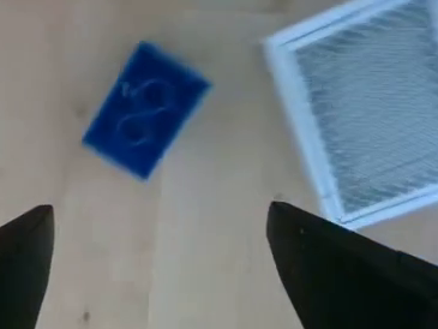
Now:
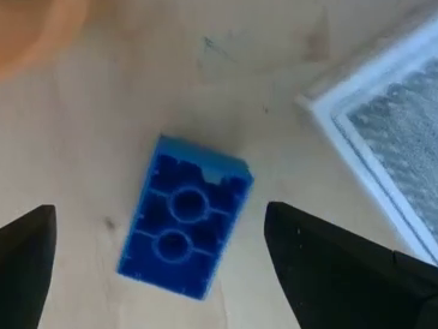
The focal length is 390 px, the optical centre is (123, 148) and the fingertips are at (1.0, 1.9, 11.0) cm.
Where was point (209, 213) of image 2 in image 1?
[168, 106]
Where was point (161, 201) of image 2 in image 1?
[131, 90]
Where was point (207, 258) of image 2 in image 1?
[156, 146]
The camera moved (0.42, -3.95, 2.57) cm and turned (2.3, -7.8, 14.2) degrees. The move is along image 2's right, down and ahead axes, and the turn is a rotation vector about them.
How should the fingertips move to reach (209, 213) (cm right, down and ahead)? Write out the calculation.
In image 1: (168, 106)
Lens distortion: small
Without the rotation = (168, 106) rotated by (-2.3, 7.8, -14.2) degrees = (212, 104)
Parallax in y = 104 - 213 = -109 px
Pixels from centre = 104 - 148 = -44 px
Depth = (focal length * move down - pixels from centre * move ahead) / parallax = (390 * (-3.95) - (-44) * 2.57) / (-109) = (-1540.5 - (-113.08)) / (-109) = -1427.42 / (-109) = 13.1 cm
Right of the camera = (x - centre x) * depth / focal length = (209 - 123) * 13.1 / 390 = 2.9 cm
Down from the camera = (y - centre y) * depth / focal length = (213 - 148) * 13.1 / 390 = 2.2 cm
From the fingertips = (right, down, depth) - fingertips = (2.9, 2.2, 13.1) - (1.0, 1.9, 11.0) = (1.9, 0.3, 2.1) cm
Would closing now pinch that exact spot? no
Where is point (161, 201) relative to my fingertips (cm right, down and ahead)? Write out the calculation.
In image 1: (131, 90)
Lens distortion: small
Without the rotation = (131, 90) rotated by (-2.3, 7.8, -14.2) degrees = (171, 99)
Parallax in y = 99 - 201 = -102 px
Pixels from centre = 99 - 148 = -49 px
Depth = (focal length * move down - pixels from centre * move ahead) / parallax = (390 * (-3.95) - (-49) * 2.57) / (-102) = (-1540.5 - (-125.93)) / (-102) = -1414.57 / (-102) = 13.9 cm
Right of the camera = (x - centre x) * depth / focal length = (161 - 123) * 13.9 / 390 = 1.4 cm
Down from the camera = (y - centre y) * depth / focal length = (201 - 148) * 13.9 / 390 = 1.9 cm
From the fingertips = (right, down, depth) - fingertips = (1.4, 1.9, 13.9) - (1.0, 1.9, 11.0) = (0.4, 0.0, 2.9) cm
Would closing now pinch that exact spot? no
